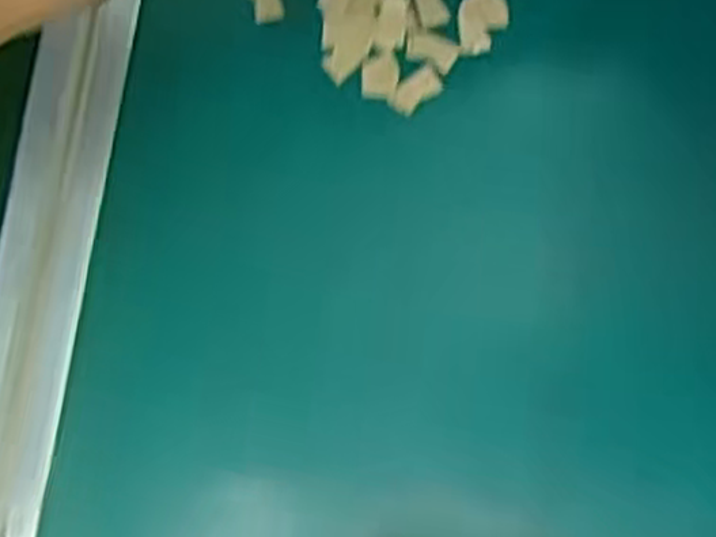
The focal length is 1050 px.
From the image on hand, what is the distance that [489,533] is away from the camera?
75.8cm

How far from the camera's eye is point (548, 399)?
73.3 cm

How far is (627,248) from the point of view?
67.5 cm

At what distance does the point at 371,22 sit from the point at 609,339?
37.3 cm

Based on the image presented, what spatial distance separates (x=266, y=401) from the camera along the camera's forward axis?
70.6 centimetres

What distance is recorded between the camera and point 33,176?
0.40 meters

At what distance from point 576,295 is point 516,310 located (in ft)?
0.14

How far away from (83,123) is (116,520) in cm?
35.9

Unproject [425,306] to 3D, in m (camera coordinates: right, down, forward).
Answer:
(0.045, 0.025, 0.696)

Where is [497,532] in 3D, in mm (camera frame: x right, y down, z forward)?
(101, 190, 758)

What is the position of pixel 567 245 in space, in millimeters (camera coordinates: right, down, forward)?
(135, -15, 675)

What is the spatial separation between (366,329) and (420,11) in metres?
0.32

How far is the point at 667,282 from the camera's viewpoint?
691mm

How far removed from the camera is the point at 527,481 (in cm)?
75.1

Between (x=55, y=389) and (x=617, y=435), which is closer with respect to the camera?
(x=55, y=389)

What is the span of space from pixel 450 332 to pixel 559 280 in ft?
0.26

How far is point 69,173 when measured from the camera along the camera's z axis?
0.42 meters

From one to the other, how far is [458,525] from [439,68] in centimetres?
43.7

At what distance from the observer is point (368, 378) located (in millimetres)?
716

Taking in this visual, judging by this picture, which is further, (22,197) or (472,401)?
(472,401)
